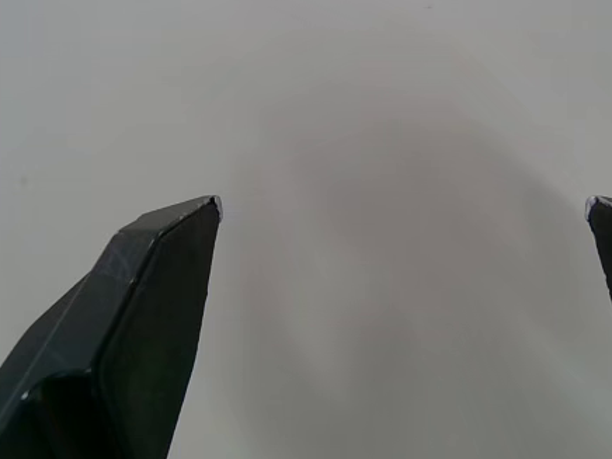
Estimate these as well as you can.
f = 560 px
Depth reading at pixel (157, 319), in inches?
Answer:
2.9 inches
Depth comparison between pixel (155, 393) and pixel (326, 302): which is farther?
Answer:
pixel (326, 302)
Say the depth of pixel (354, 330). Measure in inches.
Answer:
5.4 inches
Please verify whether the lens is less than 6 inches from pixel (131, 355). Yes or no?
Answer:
yes
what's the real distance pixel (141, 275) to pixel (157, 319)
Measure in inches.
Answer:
0.3 inches
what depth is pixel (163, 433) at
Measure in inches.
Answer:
3.0 inches
